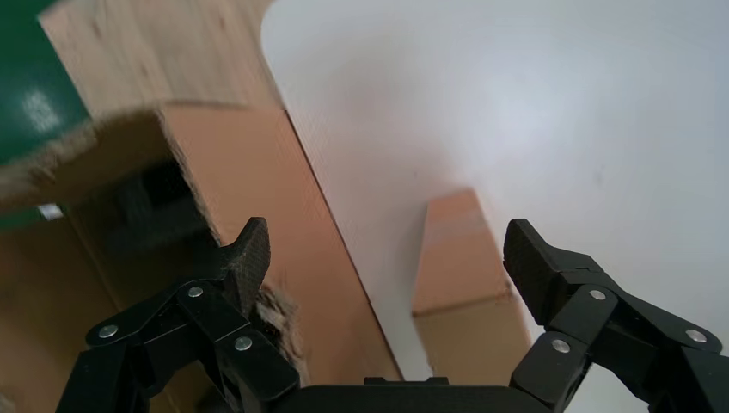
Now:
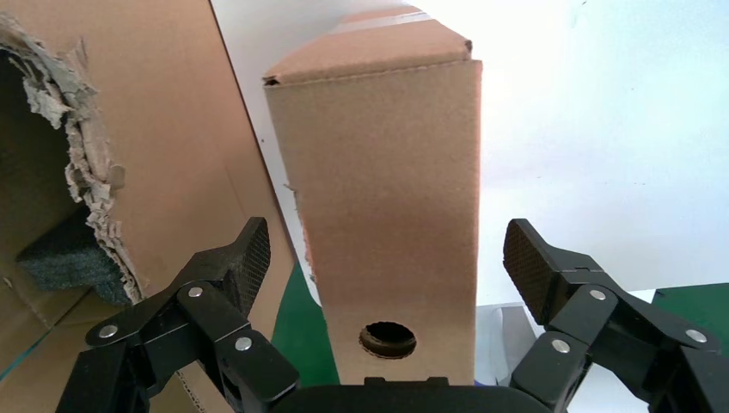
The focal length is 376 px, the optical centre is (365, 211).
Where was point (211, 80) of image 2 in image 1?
[338, 263]
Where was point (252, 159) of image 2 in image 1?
[368, 312]
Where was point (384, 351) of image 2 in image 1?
out of view
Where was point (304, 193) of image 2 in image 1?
[437, 364]
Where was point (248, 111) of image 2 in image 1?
[361, 276]
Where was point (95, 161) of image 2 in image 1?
[297, 346]
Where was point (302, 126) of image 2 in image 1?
[432, 330]
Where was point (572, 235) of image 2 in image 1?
hidden
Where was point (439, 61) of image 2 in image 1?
[496, 294]
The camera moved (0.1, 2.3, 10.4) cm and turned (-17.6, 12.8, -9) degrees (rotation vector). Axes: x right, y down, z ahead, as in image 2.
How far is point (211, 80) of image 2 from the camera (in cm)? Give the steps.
In image 1: (338, 263)
Lens distortion: small
Without the rotation = (338, 263) rotated by (17.6, -12.8, 9) degrees = (251, 134)
Parallax in y = 134 − 80 = 54 px
Pixels from centre = 134 − 211 = -77 px
Depth = (focal length × move down − pixels from centre × move ahead) / parallax = (376 × 2.3 − (-77) × 10.4) / 54 = (864.8 − (-800.8)) / 54 = 1665.6 / 54 = 30.8 cm
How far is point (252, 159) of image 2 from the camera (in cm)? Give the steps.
In image 1: (368, 312)
Lens distortion: small
Without the rotation = (368, 312) rotated by (17.6, -12.8, 9) degrees = (277, 188)
Parallax in y = 188 − 159 = 29 px
Pixels from centre = 188 − 211 = -23 px
Depth = (focal length × move down − pixels from centre × move ahead) / parallax = (376 × 2.3 − (-23) × 10.4) / 29 = (864.8 − (-239.2)) / 29 = 1104 / 29 = 38.1 cm
